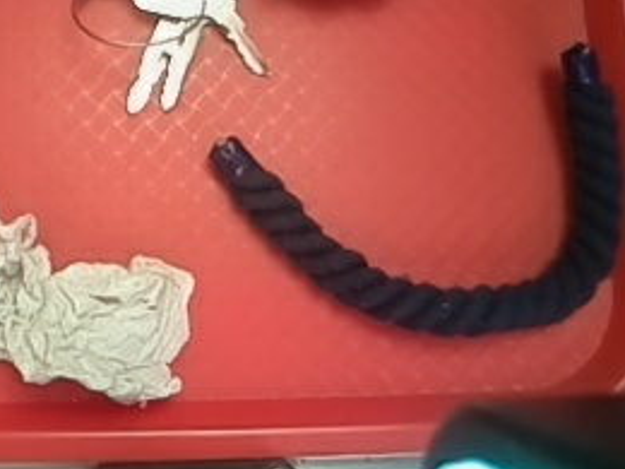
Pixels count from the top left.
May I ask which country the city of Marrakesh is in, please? Morocco
the depth at the point at x=344, y=236 in millimeters? The camera sees the point at x=344, y=236 at a depth of 296 millimetres.
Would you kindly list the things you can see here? I can see a tray holding some keys on a ring, a short piece of thick twisted rope and a crumpled, paper-like wad, with a dark, blurry shape at the bottom edge.
Find the distance between the crumpled white paper wad located at x=58, y=311 and the camera. Give it in millimeters. The estimated depth of the crumpled white paper wad located at x=58, y=311 from the camera is 255 millimetres.
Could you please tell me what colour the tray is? The tray is red.
What depth does the camera see the point at x=462, y=304 at in millimeters? From where the picture was taken, the point at x=462, y=304 is about 295 millimetres away.
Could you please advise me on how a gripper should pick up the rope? Please close the gripper across the rope near the middle of its curve and lift slowly, as the ends may swing or droop.
